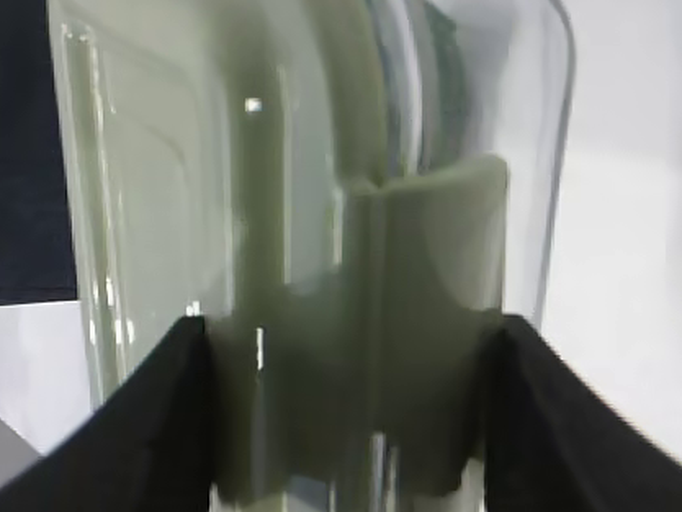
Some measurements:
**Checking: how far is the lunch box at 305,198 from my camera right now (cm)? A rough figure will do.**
9cm

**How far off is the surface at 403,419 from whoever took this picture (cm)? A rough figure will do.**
10cm

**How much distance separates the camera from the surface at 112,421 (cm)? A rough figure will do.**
9cm

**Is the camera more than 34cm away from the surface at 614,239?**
No

